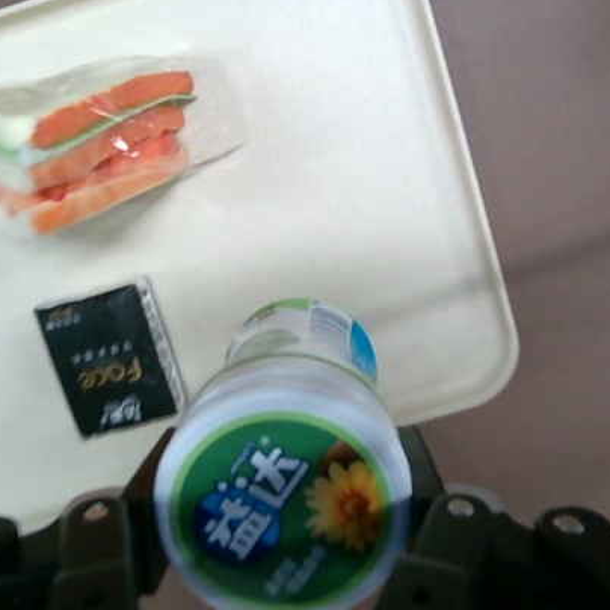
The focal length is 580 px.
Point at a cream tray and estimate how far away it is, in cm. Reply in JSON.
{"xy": [343, 97], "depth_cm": 30.2}
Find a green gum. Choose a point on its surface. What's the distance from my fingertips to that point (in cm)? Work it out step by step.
Where the fingertips would meet: at (297, 448), depth ≈ 15.5 cm
Green gum: at (280, 499), depth ≈ 12.3 cm
Forward = object depth − fingertip depth = 12.3 − 15.5 = -3.2 cm
Right of the fingertips ≈ -0.2 cm
Down from the fingertips ≈ 0.0 cm
Total distance = √(forward² + right² + down²) = √((-3.2)² + (-0.2)² + 0.0²) = 3.2 cm
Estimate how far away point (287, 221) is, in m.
0.312
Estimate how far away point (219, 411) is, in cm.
12.2
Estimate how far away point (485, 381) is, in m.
0.323
